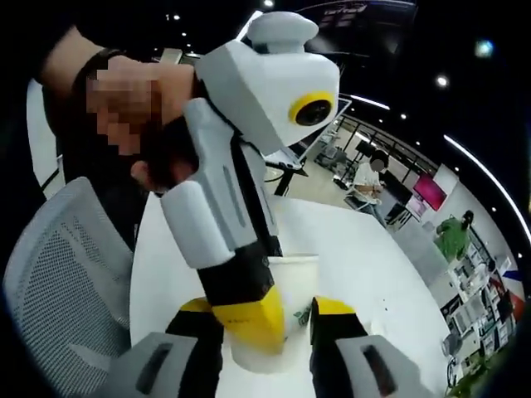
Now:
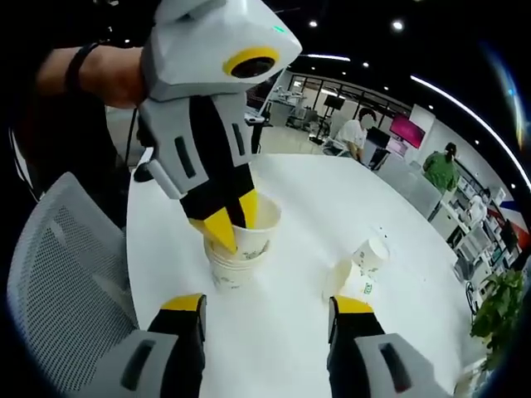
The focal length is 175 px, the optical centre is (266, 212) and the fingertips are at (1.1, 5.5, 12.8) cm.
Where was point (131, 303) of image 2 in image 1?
[127, 327]
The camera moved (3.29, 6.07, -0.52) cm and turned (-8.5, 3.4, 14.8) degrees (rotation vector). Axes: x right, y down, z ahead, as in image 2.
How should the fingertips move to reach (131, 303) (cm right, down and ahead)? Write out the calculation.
In image 1: (127, 327)
Lens distortion: too large to triangulate
Depth by eye: about 17.8 cm
Right of the camera: about -20.4 cm
Down from the camera: about 13.7 cm
Offset = (right, down, depth) - fingertips = (-20.4, 13.7, 17.8) - (1.1, 5.5, 12.8) = (-21.5, 8.2, 5.0) cm
Between the fingers? no
